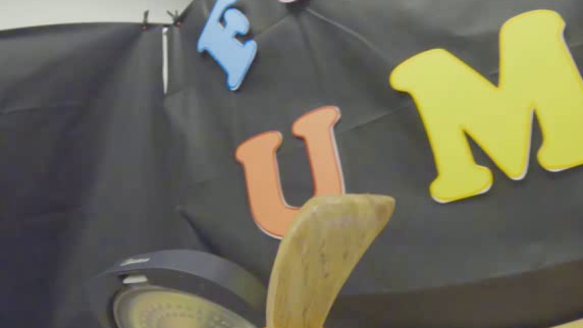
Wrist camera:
Q1. Which is nearer in depth, the spot at (29, 92) or the spot at (436, 74)?
A1. The spot at (436, 74)

Q2. How far does the camera sit from the spot at (47, 119)?
A2. 88.4 cm

Q3. Measure how far the spot at (436, 74) and the spot at (29, 92) are from each other.
A3. 119.0 cm

Q4. Which is farther out, the spot at (432, 32) or the spot at (76, 55)?
A4. The spot at (76, 55)

Q5. Of the two, the spot at (498, 118) and the spot at (305, 103), which one is farther back?
A5. The spot at (305, 103)

